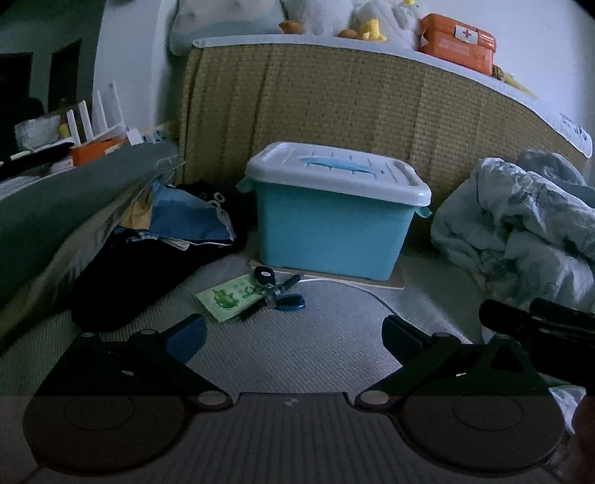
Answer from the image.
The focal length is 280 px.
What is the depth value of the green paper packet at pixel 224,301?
About 34.1 cm.
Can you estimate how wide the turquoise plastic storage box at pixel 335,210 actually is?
I'd estimate 21.8 cm.
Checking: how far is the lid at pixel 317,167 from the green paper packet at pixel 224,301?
approx 21.8 cm
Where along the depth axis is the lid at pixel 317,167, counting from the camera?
I'd say 37.3 cm.
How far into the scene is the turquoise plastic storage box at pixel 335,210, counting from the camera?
37.3 cm or so.
